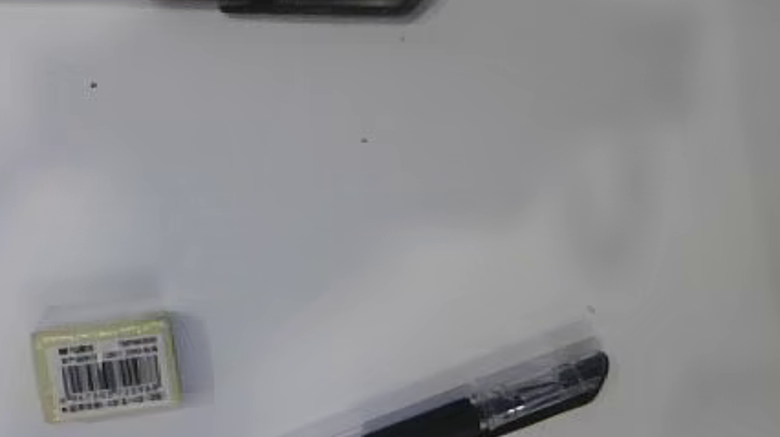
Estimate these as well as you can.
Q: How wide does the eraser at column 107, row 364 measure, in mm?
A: 22mm
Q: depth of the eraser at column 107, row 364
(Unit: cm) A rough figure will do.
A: 21cm
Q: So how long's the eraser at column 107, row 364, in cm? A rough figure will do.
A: 3cm
